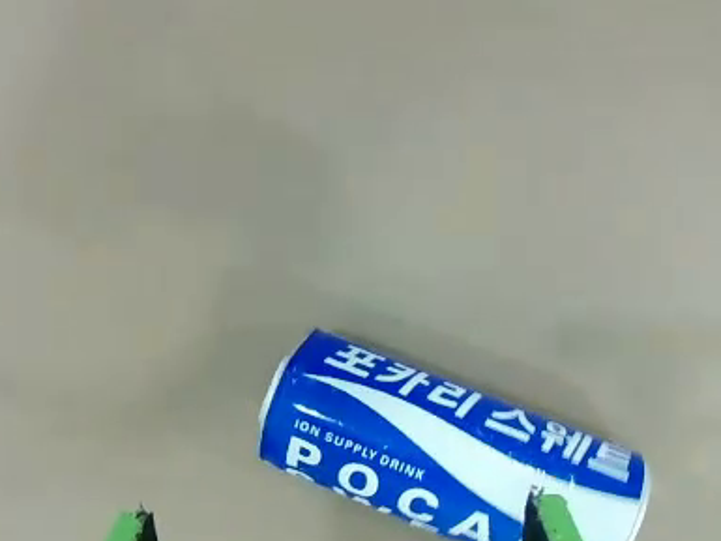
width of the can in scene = 50 millimetres
